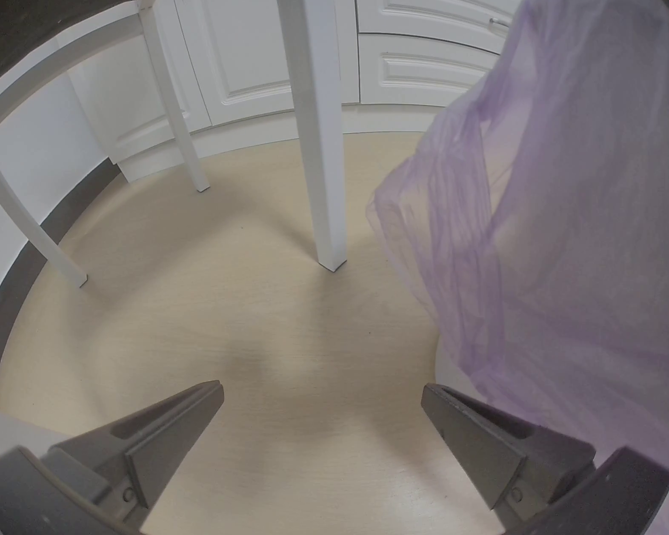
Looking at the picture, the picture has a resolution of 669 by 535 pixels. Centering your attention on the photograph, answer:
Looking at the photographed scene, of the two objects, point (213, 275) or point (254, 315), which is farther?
point (213, 275)

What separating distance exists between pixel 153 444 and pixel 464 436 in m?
0.098

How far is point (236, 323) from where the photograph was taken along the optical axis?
0.725 ft

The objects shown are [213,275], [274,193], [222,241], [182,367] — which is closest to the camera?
[182,367]

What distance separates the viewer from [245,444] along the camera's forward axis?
144 millimetres

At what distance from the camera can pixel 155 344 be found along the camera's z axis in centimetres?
20.3

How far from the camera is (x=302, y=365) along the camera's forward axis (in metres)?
0.191

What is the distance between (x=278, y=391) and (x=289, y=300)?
3.81 inches

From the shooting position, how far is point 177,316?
0.228 meters

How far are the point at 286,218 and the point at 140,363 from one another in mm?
283

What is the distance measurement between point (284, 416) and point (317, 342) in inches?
2.96

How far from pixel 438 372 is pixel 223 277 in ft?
0.875

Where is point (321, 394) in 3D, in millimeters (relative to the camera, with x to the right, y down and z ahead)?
(-11, 110, 174)

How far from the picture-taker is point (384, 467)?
5.21 inches

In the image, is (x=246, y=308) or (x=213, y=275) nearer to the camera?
(x=246, y=308)

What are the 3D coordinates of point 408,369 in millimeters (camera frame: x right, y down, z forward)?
(69, 92, 184)

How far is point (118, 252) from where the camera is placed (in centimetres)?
31.9

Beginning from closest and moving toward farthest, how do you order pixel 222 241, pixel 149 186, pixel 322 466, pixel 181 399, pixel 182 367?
1. pixel 181 399
2. pixel 322 466
3. pixel 182 367
4. pixel 222 241
5. pixel 149 186

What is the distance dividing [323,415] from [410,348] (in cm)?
10.0

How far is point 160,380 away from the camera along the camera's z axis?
6.94 inches

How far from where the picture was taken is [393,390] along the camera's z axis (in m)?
0.173

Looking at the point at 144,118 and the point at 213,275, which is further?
the point at 144,118

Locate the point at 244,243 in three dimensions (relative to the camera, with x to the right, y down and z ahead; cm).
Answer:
(-12.9, -3.5, 30.2)
